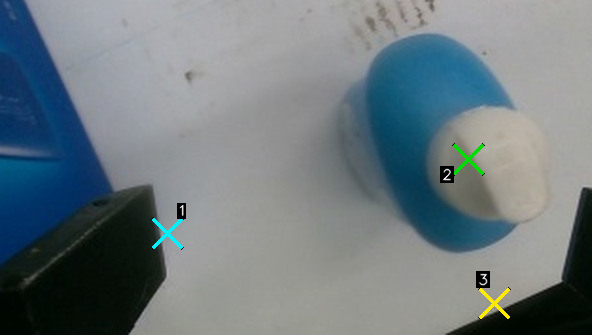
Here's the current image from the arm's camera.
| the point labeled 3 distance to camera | 30cm |
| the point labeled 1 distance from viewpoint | 31cm |
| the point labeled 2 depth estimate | 11cm |
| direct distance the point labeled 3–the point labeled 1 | 26cm |
